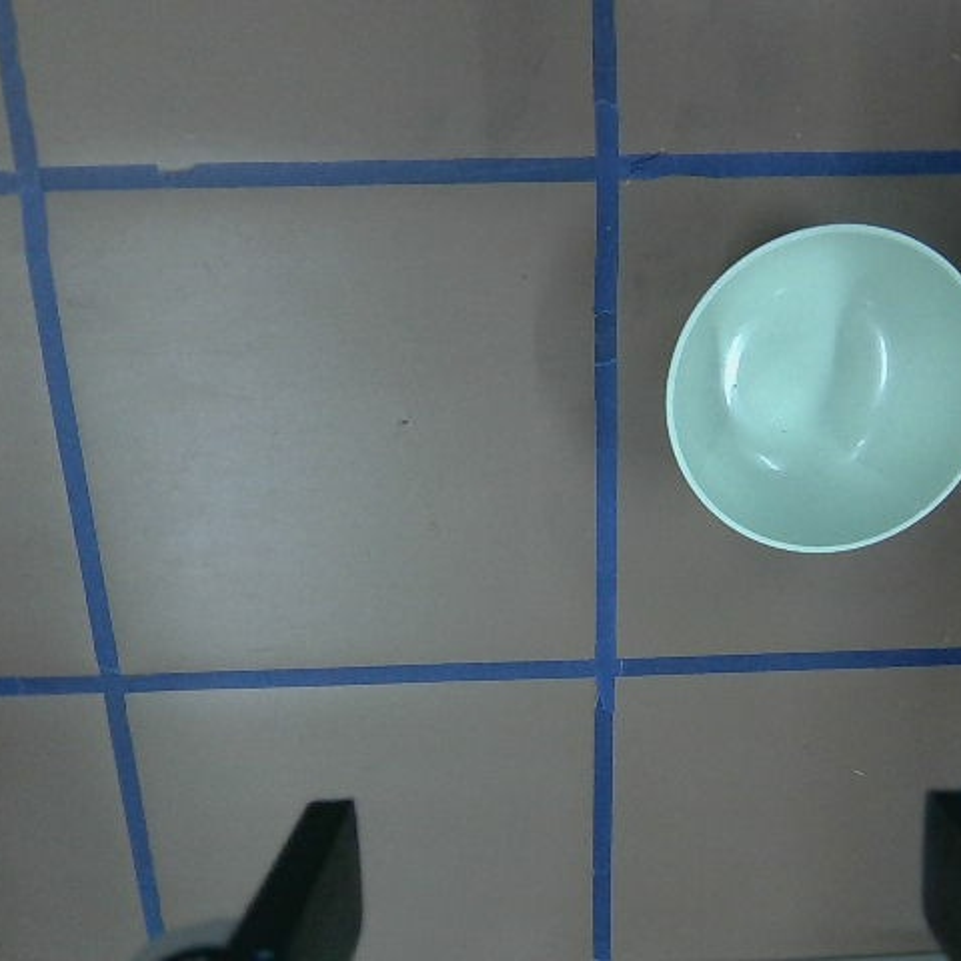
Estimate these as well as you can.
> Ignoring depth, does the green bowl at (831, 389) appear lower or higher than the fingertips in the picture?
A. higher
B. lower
A. higher
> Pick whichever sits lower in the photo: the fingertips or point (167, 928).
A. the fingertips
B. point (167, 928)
B. point (167, 928)
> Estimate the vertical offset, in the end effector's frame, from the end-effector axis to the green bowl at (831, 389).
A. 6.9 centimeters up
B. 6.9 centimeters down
A. 6.9 centimeters up
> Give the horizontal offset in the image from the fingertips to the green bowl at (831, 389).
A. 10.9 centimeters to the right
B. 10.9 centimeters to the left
A. 10.9 centimeters to the right
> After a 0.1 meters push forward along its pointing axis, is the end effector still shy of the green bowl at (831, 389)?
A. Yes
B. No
A. Yes
